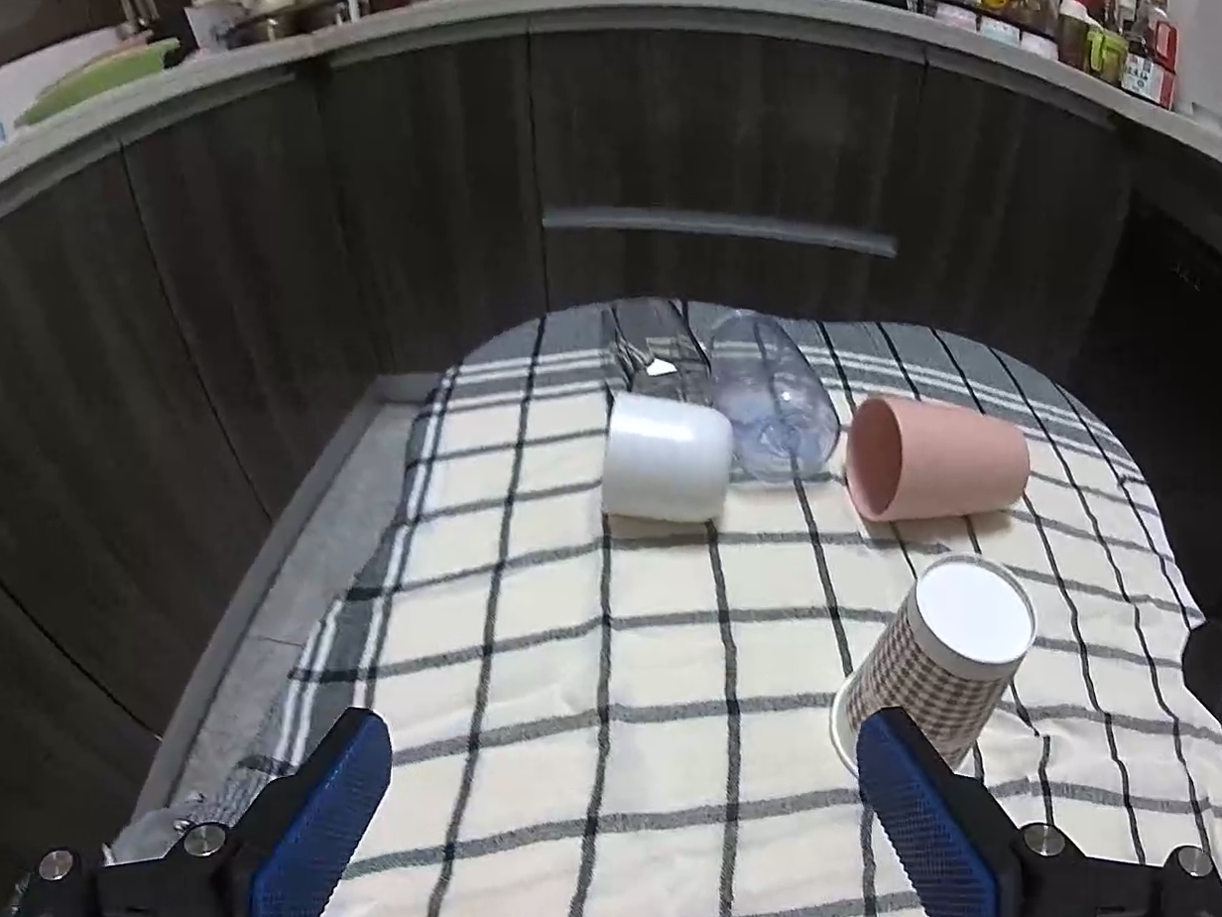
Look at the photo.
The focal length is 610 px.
Operator: Depth reading at the checked cloth at pixel (622, 913)?
Robot: approx. 20.6 cm
Operator: which is nearer, the white cup at pixel (667, 460) or the houndstooth paper cup at pixel (941, 662)
Robot: the houndstooth paper cup
Operator: How far away does the pink cup at pixel (915, 457) sit from the point where this was shot?
Robot: approx. 29.9 cm
Operator: will need to grip the white cup at pixel (667, 460), how wide is it
Robot: approx. 6.4 cm
